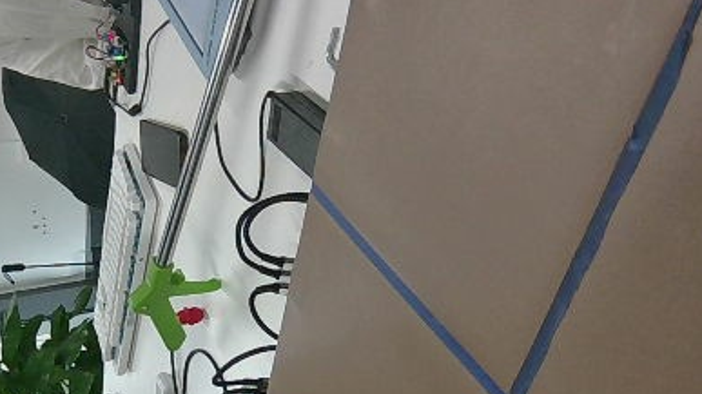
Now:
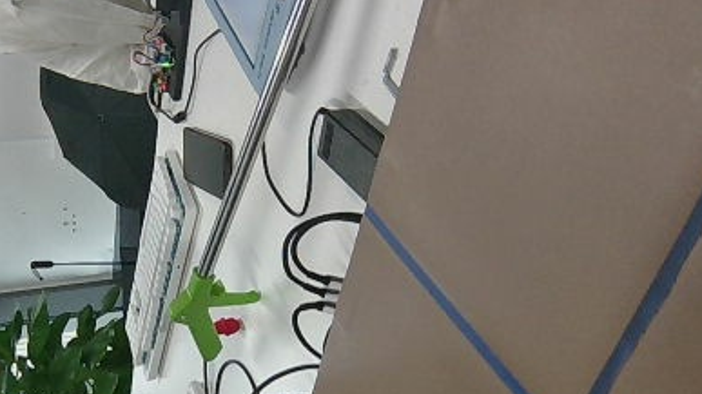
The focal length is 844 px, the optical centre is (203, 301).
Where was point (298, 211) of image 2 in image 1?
[252, 196]
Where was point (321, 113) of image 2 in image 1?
[269, 97]
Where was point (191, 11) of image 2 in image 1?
[141, 2]
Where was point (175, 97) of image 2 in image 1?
[130, 90]
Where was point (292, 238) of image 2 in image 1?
[244, 222]
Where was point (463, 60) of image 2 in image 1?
[395, 32]
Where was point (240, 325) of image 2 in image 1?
[203, 314]
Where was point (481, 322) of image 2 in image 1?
[426, 290]
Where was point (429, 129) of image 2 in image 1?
[367, 103]
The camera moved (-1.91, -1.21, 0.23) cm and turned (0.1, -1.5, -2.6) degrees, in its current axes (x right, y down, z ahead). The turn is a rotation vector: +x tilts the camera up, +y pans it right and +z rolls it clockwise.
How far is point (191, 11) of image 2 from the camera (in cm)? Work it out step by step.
Match in image 1: (141, 2)
Lens distortion: small
Corrected for the turn = (141, 2) rotated by (-0.1, 1.5, 2.6) degrees = (177, 2)
Disparity in x = 177 - 191 = -14 px
Pixels from centre = 177 - 203 = -26 px
Depth = (focal length * move right - pixels from centre * move ahead) / disparity = (844 * (-1.91) - (-26) * 0.23) / (-14) = (-1612.04 - (-5.98)) / (-14) = -1606.06 / (-14) = 114.7 cm
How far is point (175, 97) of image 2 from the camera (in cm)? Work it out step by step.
Match in image 1: (130, 90)
Lens distortion: small
Corrected for the turn = (130, 90) rotated by (-0.1, 1.5, 2.6) degrees = (162, 89)
Disparity in x = 162 - 175 = -13 px
Pixels from centre = 162 - 203 = -41 px
Depth = (focal length * move right - pixels from centre * move ahead) / disparity = (844 * (-1.91) - (-41) * 0.23) / (-13) = (-1612.04 - (-9.43)) / (-13) = -1602.61 / (-13) = 123.3 cm
